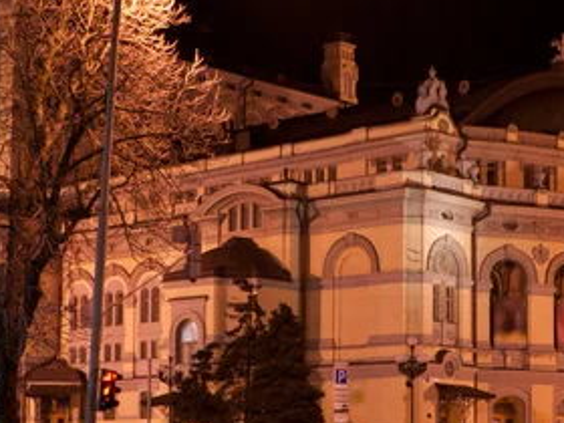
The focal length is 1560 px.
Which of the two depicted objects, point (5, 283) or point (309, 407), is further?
point (309, 407)

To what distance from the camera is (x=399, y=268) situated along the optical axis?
239ft

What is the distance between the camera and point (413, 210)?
73.2 meters

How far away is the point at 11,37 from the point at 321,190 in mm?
40561

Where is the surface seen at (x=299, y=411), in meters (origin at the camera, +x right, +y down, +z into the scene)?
(0.78, 9.08, 70.97)

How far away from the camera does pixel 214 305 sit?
248 ft

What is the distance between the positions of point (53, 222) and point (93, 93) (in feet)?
10.7

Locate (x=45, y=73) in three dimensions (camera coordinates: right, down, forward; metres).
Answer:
(-5.50, -3.21, 36.53)

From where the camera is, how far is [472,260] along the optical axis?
76.8 metres

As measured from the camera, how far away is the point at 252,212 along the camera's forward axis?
79.0m

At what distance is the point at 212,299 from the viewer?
7554cm

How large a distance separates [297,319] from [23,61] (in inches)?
1598

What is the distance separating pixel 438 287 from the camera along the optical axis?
244 ft

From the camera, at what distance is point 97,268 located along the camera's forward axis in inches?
1216

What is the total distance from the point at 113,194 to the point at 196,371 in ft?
116

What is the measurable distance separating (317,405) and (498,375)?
10161 millimetres

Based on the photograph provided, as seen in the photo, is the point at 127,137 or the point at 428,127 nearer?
the point at 127,137

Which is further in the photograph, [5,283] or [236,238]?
[236,238]

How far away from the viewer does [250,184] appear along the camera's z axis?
3072 inches

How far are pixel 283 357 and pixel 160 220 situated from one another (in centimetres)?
3544

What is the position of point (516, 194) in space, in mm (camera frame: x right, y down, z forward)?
(11825, -860, 78456)
